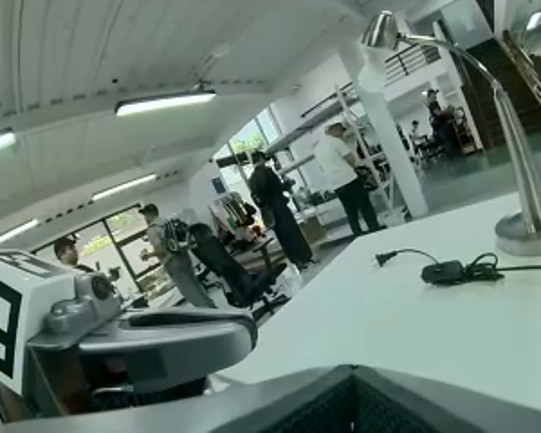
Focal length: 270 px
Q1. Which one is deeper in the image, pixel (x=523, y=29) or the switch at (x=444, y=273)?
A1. pixel (x=523, y=29)

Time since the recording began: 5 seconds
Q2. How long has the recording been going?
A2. The recording has been going for 5 seconds.

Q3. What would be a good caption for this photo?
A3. People standing in a bright, busy workshop

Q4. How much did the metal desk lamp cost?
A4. Can't tell from the photo.

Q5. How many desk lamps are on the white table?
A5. There is one desk lamp on the white table.

